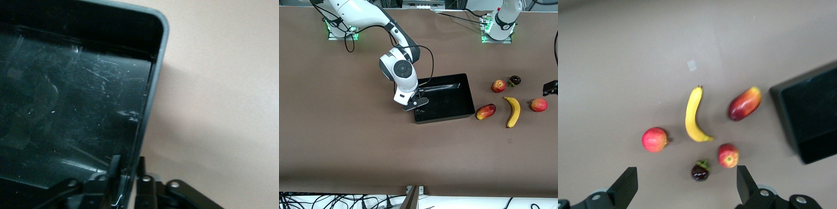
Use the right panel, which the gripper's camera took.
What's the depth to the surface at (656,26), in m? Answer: approx. 0.507 m
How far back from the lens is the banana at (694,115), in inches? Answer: approx. 21.1 in
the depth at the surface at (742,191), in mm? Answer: approx. 134 mm
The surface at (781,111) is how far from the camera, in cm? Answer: approx. 50.9 cm
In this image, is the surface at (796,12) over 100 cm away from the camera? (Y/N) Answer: N
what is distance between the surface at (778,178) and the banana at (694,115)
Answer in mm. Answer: approx. 394 mm
